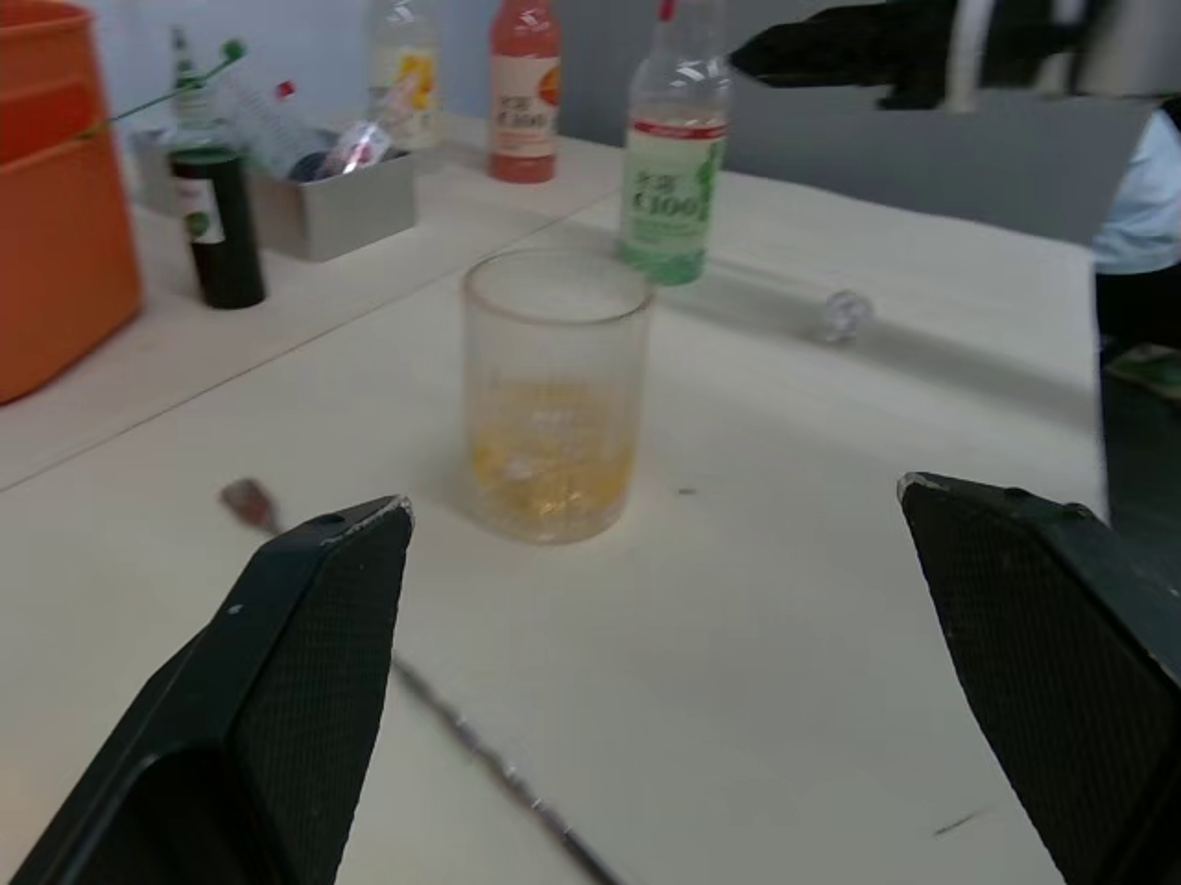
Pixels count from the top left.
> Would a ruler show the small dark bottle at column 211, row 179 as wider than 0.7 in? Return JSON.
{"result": true}
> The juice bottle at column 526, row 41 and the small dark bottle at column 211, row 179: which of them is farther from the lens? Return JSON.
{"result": "juice bottle"}
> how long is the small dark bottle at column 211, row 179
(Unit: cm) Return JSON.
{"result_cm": 8.6}
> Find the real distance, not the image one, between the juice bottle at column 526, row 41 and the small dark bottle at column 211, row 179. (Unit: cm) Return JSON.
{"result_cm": 33.5}
